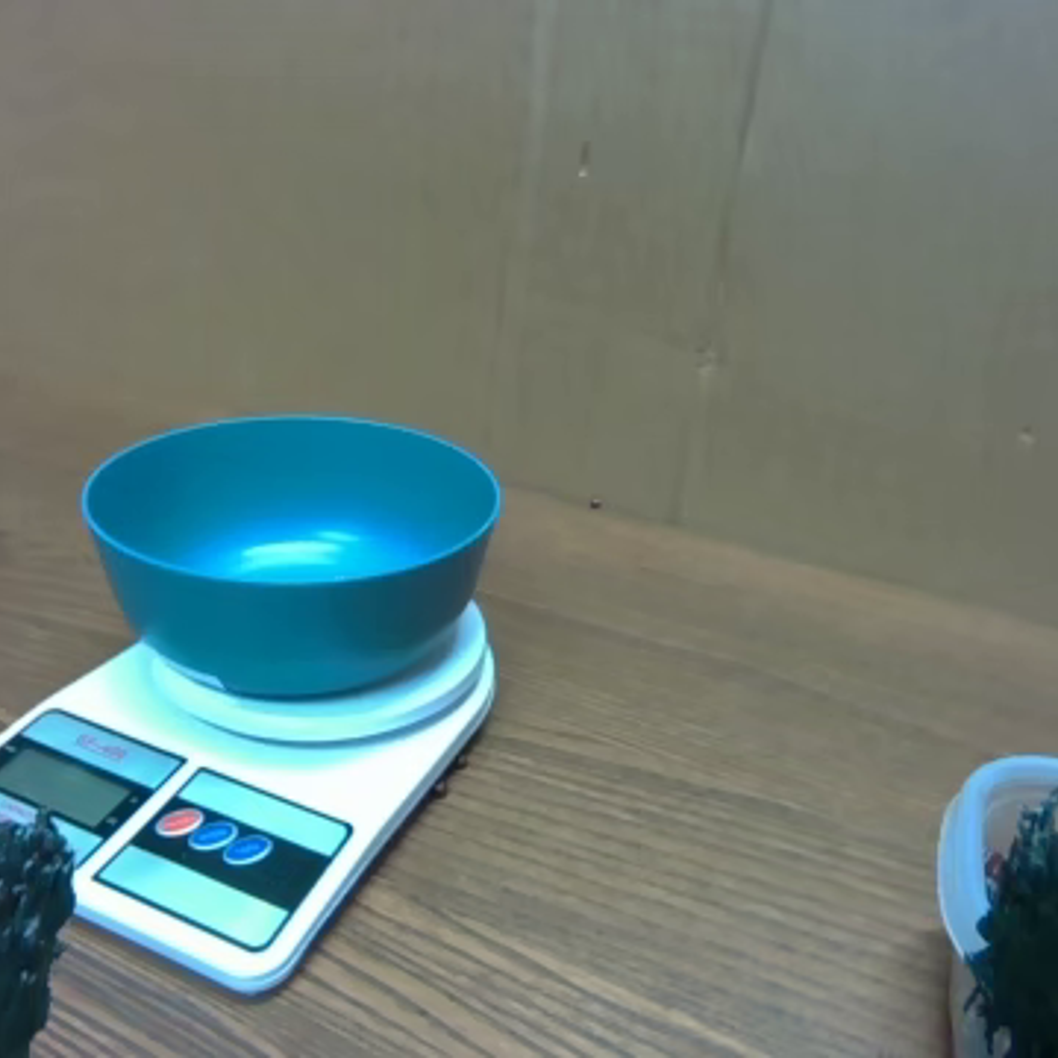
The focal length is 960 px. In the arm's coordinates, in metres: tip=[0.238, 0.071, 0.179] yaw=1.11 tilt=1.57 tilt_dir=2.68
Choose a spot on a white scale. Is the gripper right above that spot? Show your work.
White scale: at (180, 824)
Spot straight below the gripper: below the image
Gap right in the image ≈ -0.107 m
Gap up in the image ≈ 0.184 m
Image right, in the arm's axes = (cos(yaw), sin(yaw)) = (cos(1.11), sin(1.11)) = (0.445, 0.896)
Image up, in the arm's axes = (-sin(yaw), cos(yaw)) = (-0.896, 0.445)
Move = gap right * image right + gap up * image up = -0.107 * (0.445, 0.896) + 0.184 * (-0.896, 0.445) = (-0.212, -0.014) m
Goal = tip + move = (0.238, 0.071) + (-0.212, -0.014) = (0.026, 0.057) m
Distance to move = sqrt((-0.212)^2 + (-0.014)^2) = 0.212 m
Lined up (within 0.02 m)? 0.212 >= 0.02, so no
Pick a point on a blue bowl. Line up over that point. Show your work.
Blue bowl: at (292, 551)
Spot straight below the gripper: below the image
Gap right in the image ≈ -0.105 m
Gap up in the image ≈ 0.338 m
Image right, in the arm's axes = (cos(yaw), sin(yaw)) = (cos(1.11), sin(1.11)) = (0.445, 0.896)
Image up, in the arm's axes = (-sin(yaw), cos(yaw)) = (-0.896, 0.445)
Move = gap right * image right + gap up * image up = -0.105 * (0.445, 0.896) + 0.338 * (-0.896, 0.445) = (-0.350, 0.056) m
Goal = tip + move = (0.238, 0.071) + (-0.350, 0.056) = (-0.112, 0.127) m
Distance to move = sqrt((-0.350)^2 + 0.056^2) = 0.354 m
Already lined up (within 0.02 m)? 0.354 >= 0.02, so no
